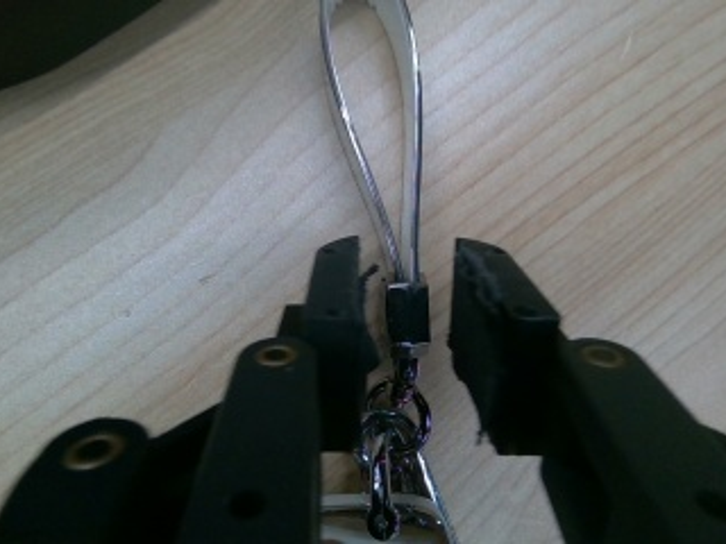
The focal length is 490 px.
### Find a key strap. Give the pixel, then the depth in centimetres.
(404, 309), 9.3 centimeters

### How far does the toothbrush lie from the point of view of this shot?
I don't see the toothbrush anywhere in the frame.

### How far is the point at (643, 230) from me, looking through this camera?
12.5 centimeters

